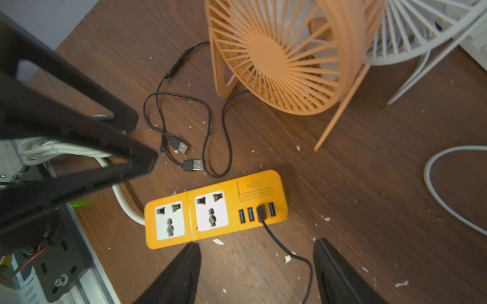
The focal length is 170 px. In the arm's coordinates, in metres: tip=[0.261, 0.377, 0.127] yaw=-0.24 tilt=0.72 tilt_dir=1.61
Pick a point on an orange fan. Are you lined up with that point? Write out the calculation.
Orange fan: pixel (290, 48)
Going straight down, the gripper lands at: (266, 227)
Offset right in the picture ≈ 0.028 m
Offset up in the picture ≈ 0.123 m
Picture right, in the arm's axes = (cos(yaw), sin(yaw)) = (cos(-0.24), sin(-0.24)) = (0.971, -0.238)
Picture up, in the arm's axes = (-sin(yaw), cos(yaw)) = (0.238, 0.971)
Move = offset right × picture right + offset up × picture up = 0.028 × (0.971, -0.238) + 0.123 × (0.238, 0.971) = (0.056, 0.113) m
Goal = tip + move = (0.261, 0.377) + (0.056, 0.113) = (0.317, 0.490) m
Length of the move = √(0.056² + 0.113²) = 0.126 m
Lined up (within 0.02 m)? 0.126 ≥ 0.02, so no
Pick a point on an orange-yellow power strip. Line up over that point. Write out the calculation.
Orange-yellow power strip: pixel (213, 210)
Going straight down, the gripper lands at: (266, 227)
Offset right in the picture ≈ -0.056 m
Offset up in the picture ≈ 0.012 m
Picture right, in the arm's axes = (cos(yaw), sin(yaw)) = (cos(-0.24), sin(-0.24)) = (0.971, -0.238)
Picture up, in the arm's axes = (-sin(yaw), cos(yaw)) = (0.238, 0.971)
Move = offset right × picture right + offset up × picture up = -0.056 × (0.971, -0.238) + 0.012 × (0.238, 0.971) = (-0.052, 0.025) m
Goal = tip + move = (0.261, 0.377) + (-0.052, 0.025) = (0.209, 0.402) m
Length of the move = √((-0.052)² + 0.025²) = 0.058 m
Lined up to begin with (within 0.02 m)? 0.058 ≥ 0.02, so no
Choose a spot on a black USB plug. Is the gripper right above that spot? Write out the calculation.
Black USB plug: pixel (180, 146)
Going straight down, the gripper lands at: (266, 227)
Offset right in the picture ≈ -0.119 m
Offset up in the picture ≈ 0.088 m
Picture right, in the arm's axes = (cos(yaw), sin(yaw)) = (cos(-0.24), sin(-0.24)) = (0.971, -0.238)
Picture up, in the arm's axes = (-sin(yaw), cos(yaw)) = (0.238, 0.971)
Move = offset right × picture right + offset up × picture up = -0.119 × (0.971, -0.238) + 0.088 × (0.238, 0.971) = (-0.095, 0.114) m
Goal = tip + move = (0.261, 0.377) + (-0.095, 0.114) = (0.166, 0.491) m
Length of the move = √((-0.095)² + 0.114²) = 0.148 m
Lined up (within 0.02 m)? 0.148 ≥ 0.02, so no
